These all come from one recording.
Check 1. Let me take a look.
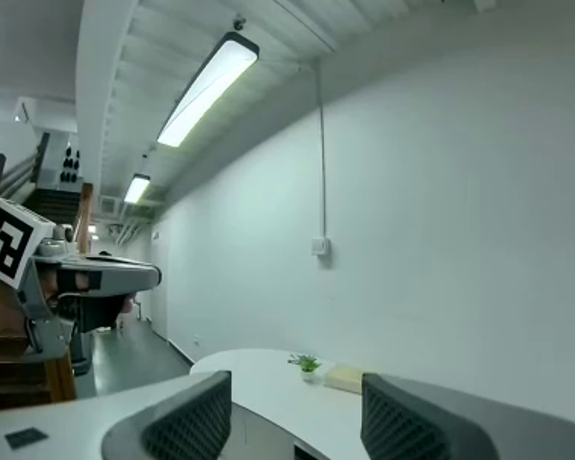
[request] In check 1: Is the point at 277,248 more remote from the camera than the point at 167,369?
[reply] no
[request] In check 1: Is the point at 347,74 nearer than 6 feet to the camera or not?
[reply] yes
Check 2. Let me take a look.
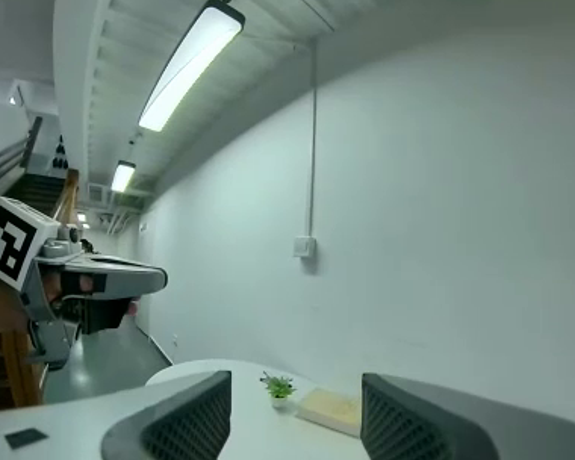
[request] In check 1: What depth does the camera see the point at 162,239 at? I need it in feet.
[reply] roughly 11.2 feet
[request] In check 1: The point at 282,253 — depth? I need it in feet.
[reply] roughly 4.5 feet
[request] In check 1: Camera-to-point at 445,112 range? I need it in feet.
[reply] roughly 2.6 feet
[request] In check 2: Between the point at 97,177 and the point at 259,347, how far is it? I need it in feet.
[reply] roughly 12.9 feet
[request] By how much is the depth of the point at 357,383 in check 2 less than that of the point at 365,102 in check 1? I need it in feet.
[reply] 1.2 feet
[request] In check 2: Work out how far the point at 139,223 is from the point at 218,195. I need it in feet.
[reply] roughly 10.4 feet
